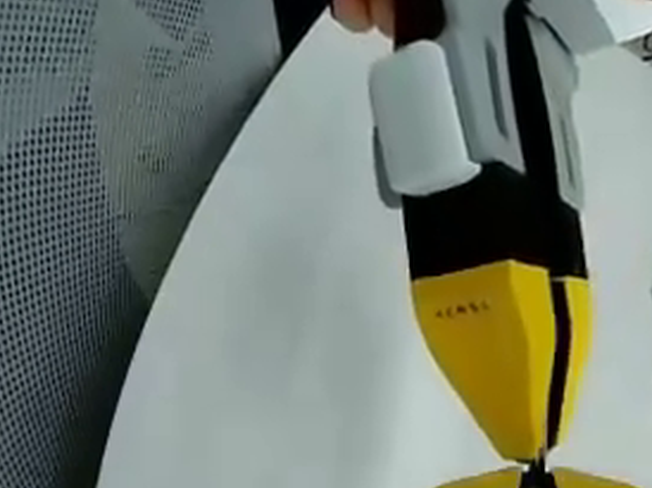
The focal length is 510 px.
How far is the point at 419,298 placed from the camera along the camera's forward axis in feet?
0.362

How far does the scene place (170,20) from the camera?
24.1 centimetres

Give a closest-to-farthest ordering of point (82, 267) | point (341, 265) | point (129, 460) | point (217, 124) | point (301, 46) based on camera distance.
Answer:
point (129, 460) < point (82, 267) < point (341, 265) < point (217, 124) < point (301, 46)

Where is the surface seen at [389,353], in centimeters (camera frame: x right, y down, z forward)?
(3.0, 5.4, 24.7)

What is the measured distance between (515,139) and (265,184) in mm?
183

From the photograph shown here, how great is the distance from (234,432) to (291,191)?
0.129 m

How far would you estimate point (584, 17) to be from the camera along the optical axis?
0.419ft

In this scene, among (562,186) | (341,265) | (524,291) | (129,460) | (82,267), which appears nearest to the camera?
(524,291)

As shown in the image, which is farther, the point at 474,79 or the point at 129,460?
the point at 129,460

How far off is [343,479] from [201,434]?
0.068 m

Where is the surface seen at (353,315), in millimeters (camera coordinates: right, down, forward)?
(13, 35, 252)

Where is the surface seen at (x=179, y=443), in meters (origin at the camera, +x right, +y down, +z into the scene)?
(-0.071, 0.085, 0.208)

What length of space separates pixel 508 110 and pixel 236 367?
171 mm

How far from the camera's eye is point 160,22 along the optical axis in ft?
0.778

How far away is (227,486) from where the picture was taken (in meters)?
0.203

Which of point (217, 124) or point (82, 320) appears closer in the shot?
point (82, 320)

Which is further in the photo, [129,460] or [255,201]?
[255,201]

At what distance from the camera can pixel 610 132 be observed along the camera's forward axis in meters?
0.372

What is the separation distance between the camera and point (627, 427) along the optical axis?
0.817 ft

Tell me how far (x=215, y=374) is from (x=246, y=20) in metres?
0.201

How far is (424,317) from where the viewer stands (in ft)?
0.361

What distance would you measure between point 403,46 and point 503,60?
28mm

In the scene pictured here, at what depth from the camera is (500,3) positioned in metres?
0.118
